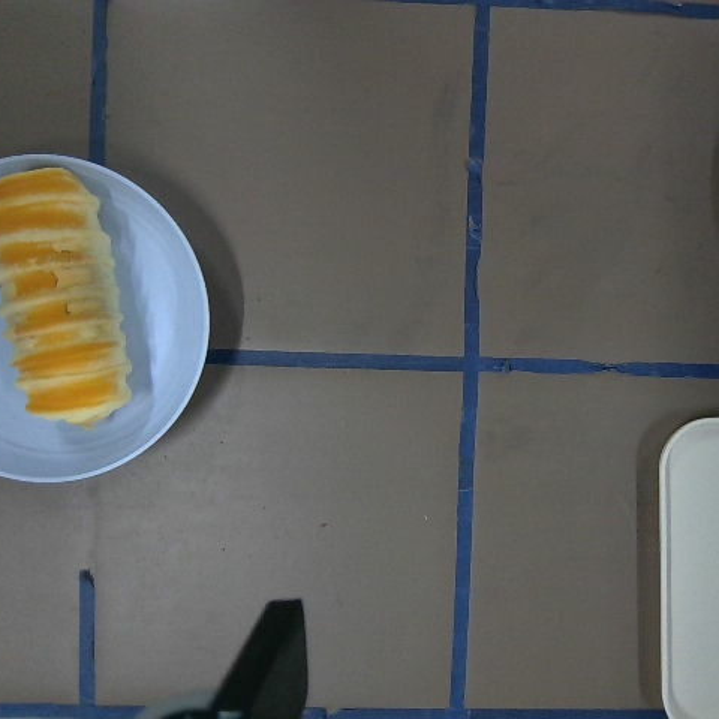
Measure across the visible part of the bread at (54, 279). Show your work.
Actual span ≈ 15.5 cm
Opposite edges: (30, 171), (88, 425)
Apparent span = √((88 - 30)² + (425 - 171)²) = 261 px
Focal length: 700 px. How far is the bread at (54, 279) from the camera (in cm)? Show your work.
Depth = focal length × actual span / apparent span = 700 × 15.5 / 261 = 41.6 cm
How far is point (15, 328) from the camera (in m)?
0.40
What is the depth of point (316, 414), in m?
0.46
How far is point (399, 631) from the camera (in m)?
0.47
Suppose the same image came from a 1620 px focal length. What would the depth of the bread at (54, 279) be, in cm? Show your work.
Depth = focal length × actual span / apparent span = 1620 × 15.5 / 261 = 96.2 cm
